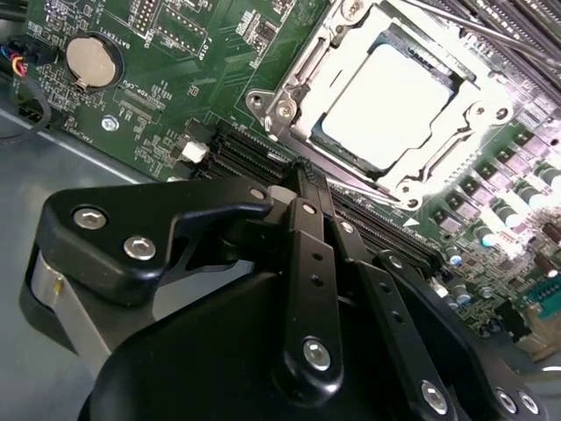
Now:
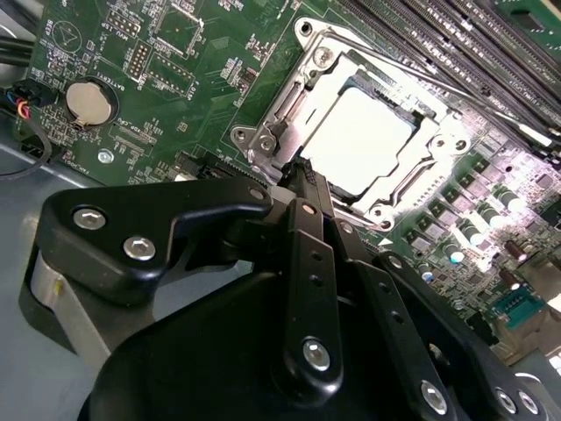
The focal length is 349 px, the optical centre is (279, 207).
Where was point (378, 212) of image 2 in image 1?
[405, 189]
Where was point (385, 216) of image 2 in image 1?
[413, 193]
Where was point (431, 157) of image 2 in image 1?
[468, 127]
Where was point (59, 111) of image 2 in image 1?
[59, 72]
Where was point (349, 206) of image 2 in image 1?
[374, 182]
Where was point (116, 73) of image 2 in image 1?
[120, 28]
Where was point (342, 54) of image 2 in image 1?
[374, 5]
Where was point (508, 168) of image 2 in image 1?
[554, 142]
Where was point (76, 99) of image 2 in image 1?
[77, 57]
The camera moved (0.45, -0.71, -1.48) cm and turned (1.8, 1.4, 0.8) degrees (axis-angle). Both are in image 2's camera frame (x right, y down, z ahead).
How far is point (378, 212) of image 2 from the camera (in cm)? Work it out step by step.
Same point in image 1: (405, 189)
Lens distortion: small
Corrected for the turn = (405, 189) rotated by (-1.8, -1.4, -0.8) degrees = (395, 198)
Disparity in x = 395 - 378 = 17 px
Pixels from centre = 395 - 279 = 116 px
Depth = (focal length · move right - pixels from centre · move ahead) / disparity = (349 · 0.45 - 116 · (-1.48)) / 17 = (157.05 - (-171.68)) / 17 = 328.73 / 17 = 19.3 cm
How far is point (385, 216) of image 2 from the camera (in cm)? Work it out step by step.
Same point in image 1: (413, 193)
Lens distortion: small
Corrected for the turn = (413, 193) rotated by (-1.8, -1.4, -0.8) degrees = (403, 202)
Disparity in x = 403 - 385 = 18 px
Pixels from centre = 403 - 279 = 124 px
Depth = (focal length · move right - pixels from centre · move ahead) / disparity = (349 · 0.45 - 124 · (-1.48)) / 18 = (157.05 - (-183.52)) / 18 = 340.57 / 18 = 18.9 cm
